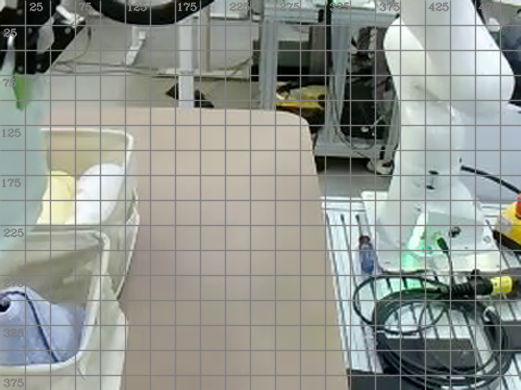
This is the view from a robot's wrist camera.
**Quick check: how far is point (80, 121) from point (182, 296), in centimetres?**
~52.5cm.

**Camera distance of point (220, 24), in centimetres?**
~409.7cm.

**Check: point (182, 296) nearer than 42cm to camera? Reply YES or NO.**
NO.

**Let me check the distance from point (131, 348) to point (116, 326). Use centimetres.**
~3.3cm.

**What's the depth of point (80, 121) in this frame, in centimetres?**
~123.6cm.

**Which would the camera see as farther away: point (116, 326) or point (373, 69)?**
Point (373, 69).

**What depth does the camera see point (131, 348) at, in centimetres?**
~77.5cm.

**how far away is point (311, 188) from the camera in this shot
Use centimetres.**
~108.2cm.

